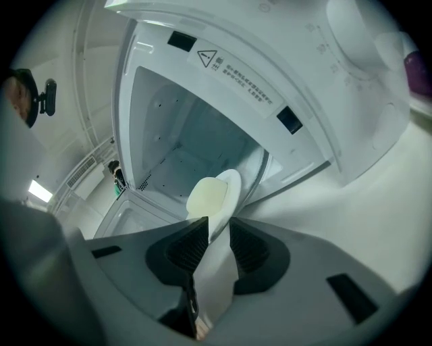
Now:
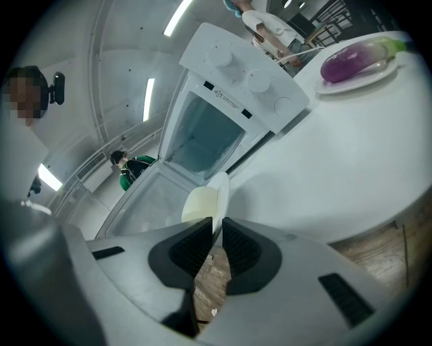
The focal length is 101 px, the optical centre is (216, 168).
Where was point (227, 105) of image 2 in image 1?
[236, 93]
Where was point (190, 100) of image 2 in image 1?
[152, 90]
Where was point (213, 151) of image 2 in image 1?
[207, 163]
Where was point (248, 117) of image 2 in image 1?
[291, 129]
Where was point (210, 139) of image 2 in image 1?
[203, 148]
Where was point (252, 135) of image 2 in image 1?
[289, 170]
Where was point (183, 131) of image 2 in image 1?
[161, 141]
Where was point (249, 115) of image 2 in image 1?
[295, 126]
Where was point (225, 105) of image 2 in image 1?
[230, 91]
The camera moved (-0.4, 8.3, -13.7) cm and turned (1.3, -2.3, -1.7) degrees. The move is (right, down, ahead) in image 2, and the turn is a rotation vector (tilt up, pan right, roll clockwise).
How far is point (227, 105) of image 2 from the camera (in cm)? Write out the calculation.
In image 1: (236, 93)
Lens distortion: too large to triangulate
Estimated depth ≈ 20.0 cm
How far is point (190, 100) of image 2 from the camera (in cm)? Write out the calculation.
In image 1: (152, 90)
Lens distortion: too large to triangulate
Estimated depth ≈ 23.4 cm
